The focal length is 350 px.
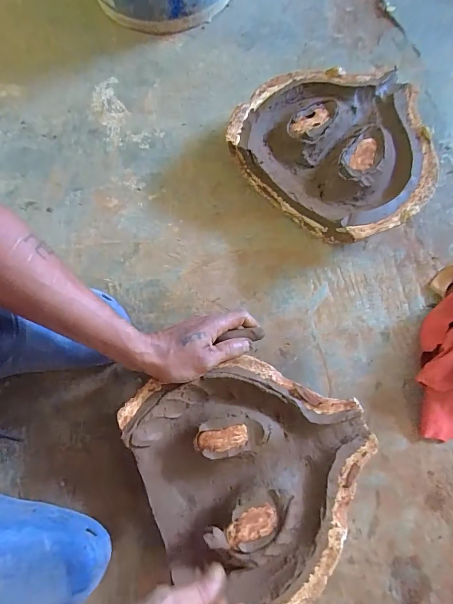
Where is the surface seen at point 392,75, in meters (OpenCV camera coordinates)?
(0.242, -0.331, 0.517)

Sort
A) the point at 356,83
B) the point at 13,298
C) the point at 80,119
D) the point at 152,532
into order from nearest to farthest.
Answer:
the point at 13,298 → the point at 152,532 → the point at 356,83 → the point at 80,119

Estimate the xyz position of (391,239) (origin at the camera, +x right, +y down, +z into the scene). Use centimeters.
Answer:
(23.9, -9.0, 51.2)

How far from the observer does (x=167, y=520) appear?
1.321ft

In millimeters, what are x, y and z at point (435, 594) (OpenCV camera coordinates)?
(240, 335, 405)

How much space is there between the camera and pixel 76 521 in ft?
1.375

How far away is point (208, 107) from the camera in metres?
0.580

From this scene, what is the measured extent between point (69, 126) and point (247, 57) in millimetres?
319

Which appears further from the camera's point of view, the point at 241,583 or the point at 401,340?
the point at 401,340

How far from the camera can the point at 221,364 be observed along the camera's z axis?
1.384ft

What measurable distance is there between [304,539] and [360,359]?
22.4 cm

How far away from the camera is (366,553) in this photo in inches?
16.52

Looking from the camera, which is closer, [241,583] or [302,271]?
[241,583]

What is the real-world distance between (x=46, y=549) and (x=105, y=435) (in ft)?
0.432

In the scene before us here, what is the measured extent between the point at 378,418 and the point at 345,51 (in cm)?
58.9

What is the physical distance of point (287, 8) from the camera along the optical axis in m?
0.618

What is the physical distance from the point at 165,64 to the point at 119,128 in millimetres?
140

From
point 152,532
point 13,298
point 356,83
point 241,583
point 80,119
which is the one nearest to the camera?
point 13,298

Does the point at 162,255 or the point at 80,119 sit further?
the point at 80,119

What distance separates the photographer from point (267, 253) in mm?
517

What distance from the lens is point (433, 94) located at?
1.858 ft

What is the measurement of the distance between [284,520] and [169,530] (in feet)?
0.434

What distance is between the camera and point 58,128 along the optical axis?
23.05 inches
